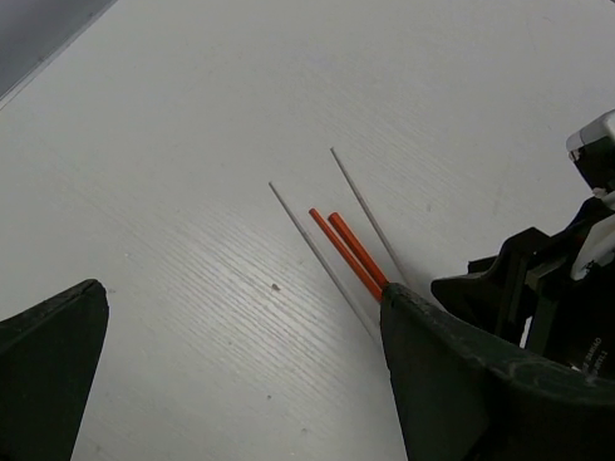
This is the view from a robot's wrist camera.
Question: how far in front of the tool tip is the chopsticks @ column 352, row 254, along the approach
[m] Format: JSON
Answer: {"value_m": 0.158}

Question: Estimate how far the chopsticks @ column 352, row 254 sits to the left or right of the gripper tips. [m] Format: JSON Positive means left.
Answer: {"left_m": -0.078}

